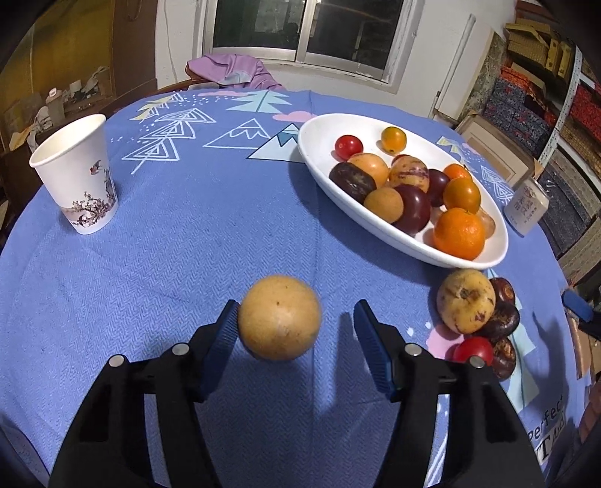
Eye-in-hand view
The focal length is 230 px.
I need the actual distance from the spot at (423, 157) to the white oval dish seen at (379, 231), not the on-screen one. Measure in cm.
About 22.9 cm apart.
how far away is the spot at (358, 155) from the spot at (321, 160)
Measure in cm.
Around 4.3 cm, point to point.
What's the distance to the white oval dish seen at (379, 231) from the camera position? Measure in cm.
14.4 cm from the camera.
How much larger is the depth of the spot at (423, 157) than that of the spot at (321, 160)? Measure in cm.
Around 6.3 cm deeper.
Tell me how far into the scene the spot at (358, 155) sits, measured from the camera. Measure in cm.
Depth: 19.4 cm.
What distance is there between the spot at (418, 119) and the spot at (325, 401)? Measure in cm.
Somewhere around 63.0 cm.
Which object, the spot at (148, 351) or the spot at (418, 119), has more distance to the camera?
the spot at (418, 119)
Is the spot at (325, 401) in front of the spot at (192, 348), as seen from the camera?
no
